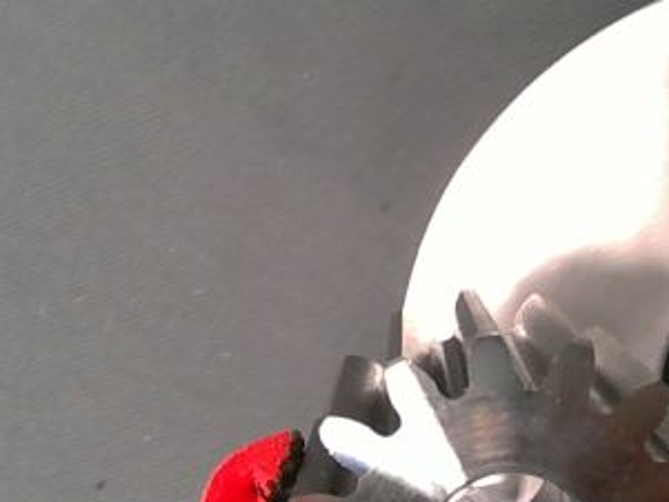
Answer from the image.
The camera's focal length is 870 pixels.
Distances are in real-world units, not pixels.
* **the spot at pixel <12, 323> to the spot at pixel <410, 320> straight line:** 8.0 cm
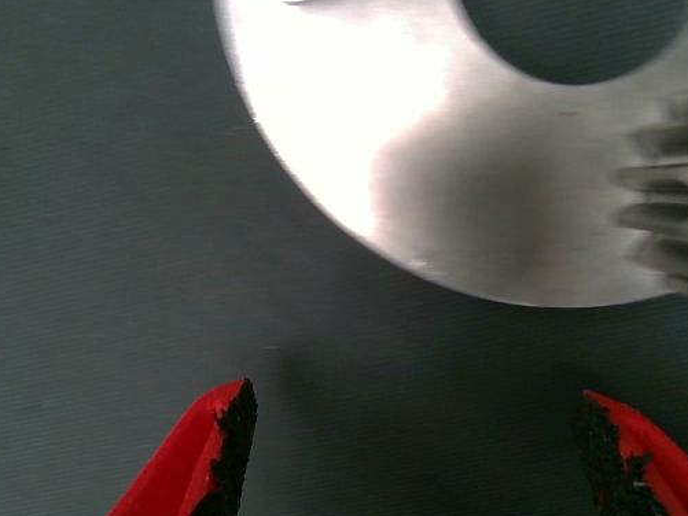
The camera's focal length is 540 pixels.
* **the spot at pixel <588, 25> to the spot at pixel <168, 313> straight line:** 10.2 cm
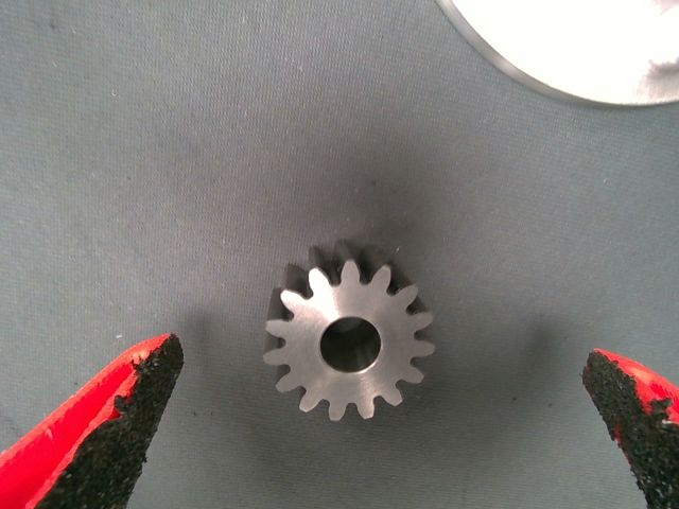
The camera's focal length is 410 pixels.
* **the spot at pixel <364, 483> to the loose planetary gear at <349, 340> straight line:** 5.9 cm
